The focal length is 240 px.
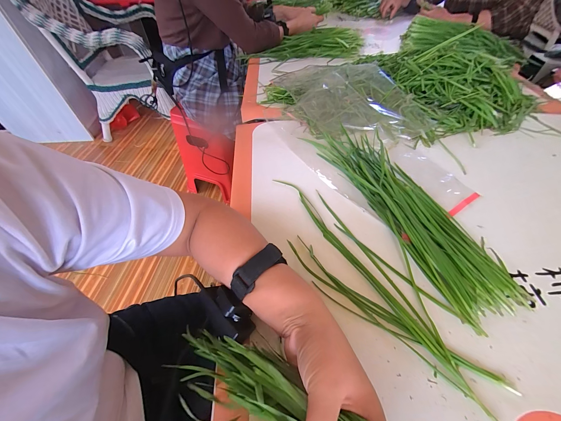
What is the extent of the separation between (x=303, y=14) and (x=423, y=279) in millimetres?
944

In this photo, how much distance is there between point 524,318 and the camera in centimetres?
27.9

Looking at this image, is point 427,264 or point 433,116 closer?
point 427,264

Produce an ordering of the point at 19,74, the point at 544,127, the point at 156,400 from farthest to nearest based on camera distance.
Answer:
the point at 19,74 > the point at 544,127 > the point at 156,400

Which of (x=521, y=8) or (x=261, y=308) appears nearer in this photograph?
(x=261, y=308)

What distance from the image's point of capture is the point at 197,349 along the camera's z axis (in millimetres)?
261

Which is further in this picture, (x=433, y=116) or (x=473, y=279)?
(x=433, y=116)

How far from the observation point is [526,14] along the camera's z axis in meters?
0.842

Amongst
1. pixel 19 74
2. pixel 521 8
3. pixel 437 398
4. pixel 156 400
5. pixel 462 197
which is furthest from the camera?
pixel 19 74

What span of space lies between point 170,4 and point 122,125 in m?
1.301

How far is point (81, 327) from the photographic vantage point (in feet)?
0.699

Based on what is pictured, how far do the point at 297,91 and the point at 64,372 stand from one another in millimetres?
604

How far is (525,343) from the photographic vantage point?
264mm

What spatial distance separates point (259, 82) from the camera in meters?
0.667

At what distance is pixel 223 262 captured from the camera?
10.56 inches

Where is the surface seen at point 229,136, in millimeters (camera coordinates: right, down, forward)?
(-223, -324, 1048)

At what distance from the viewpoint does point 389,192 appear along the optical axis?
381 millimetres

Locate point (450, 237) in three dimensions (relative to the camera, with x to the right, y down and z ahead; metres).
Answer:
(0.238, 0.037, 0.335)

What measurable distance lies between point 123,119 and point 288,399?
205.6 cm

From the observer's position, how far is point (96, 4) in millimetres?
1308

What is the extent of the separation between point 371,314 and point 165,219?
0.854 ft

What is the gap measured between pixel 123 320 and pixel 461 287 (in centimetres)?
50.6

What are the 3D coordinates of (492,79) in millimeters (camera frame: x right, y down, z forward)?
(452, -278, 510)
